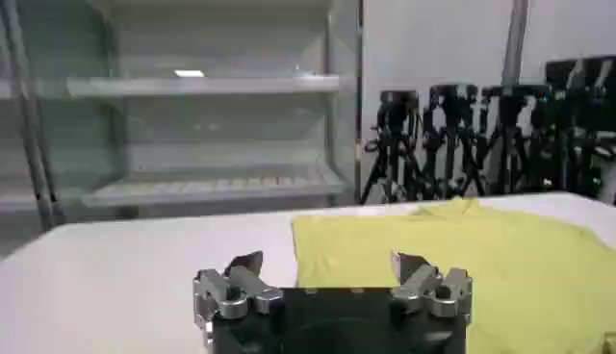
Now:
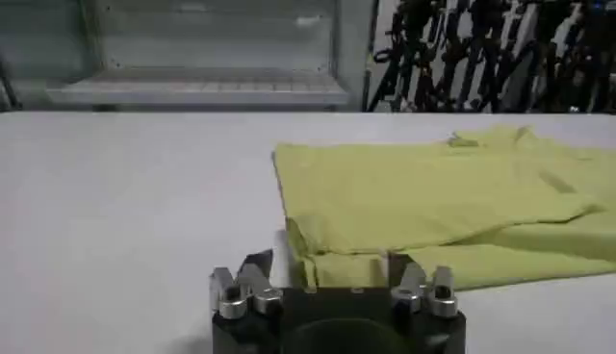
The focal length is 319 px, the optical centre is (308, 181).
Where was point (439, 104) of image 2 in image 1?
[426, 185]
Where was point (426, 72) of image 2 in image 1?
[410, 160]
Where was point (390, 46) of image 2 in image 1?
[377, 138]
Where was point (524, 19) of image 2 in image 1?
[490, 109]
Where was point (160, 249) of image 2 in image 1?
[200, 338]
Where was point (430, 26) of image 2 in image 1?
[408, 122]
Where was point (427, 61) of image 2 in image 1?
[411, 149]
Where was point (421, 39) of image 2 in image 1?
[402, 132]
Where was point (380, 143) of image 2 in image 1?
[368, 235]
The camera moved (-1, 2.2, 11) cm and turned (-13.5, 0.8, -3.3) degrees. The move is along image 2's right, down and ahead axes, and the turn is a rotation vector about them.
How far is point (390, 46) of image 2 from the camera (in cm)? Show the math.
Match in image 1: (377, 138)
Lens distortion: small
Without the rotation = (377, 138) rotated by (13.5, -0.8, 3.3) degrees = (381, 62)
Shift in y = 62 - 46 = 16 px
Pixels from centre = 62 - 181 = -119 px
Depth = (focal length × move down - pixels from centre × move ahead) / shift = (319 × 2.2 - (-119) × 11) / 16 = (701.8 - (-1309)) / 16 = 2010.8 / 16 = 125.7 cm
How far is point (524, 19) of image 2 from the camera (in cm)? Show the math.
Match in image 1: (490, 109)
Lens distortion: small
Without the rotation = (490, 109) rotated by (13.5, -0.8, 3.3) degrees = (505, 37)
Shift in x = 505 - 524 = -19 px
Pixels from centre = 505 - 308 = 197 px
Depth = (focal length × move right - pixels from centre × move ahead) / shift = (319 × (-1) - 197 × 11) / (-19) = (-319 - 2167) / (-19) = -2486 / (-19) = 130.8 cm
